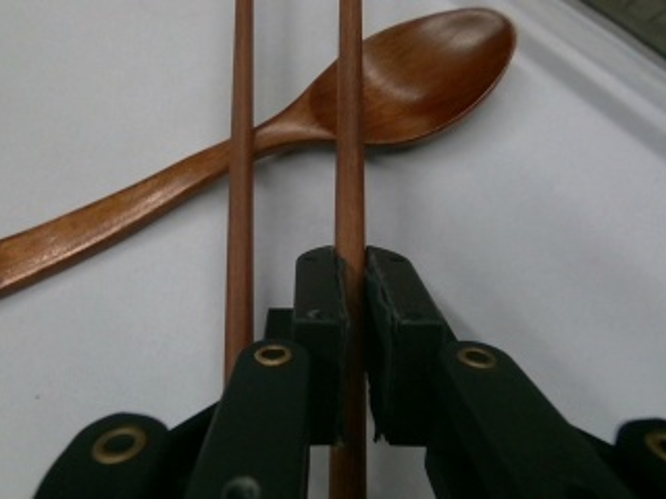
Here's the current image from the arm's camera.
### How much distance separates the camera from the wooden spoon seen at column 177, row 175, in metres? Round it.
0.13 metres.

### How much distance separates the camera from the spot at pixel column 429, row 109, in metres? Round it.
0.13 metres.

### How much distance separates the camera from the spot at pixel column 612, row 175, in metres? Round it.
0.14 metres.

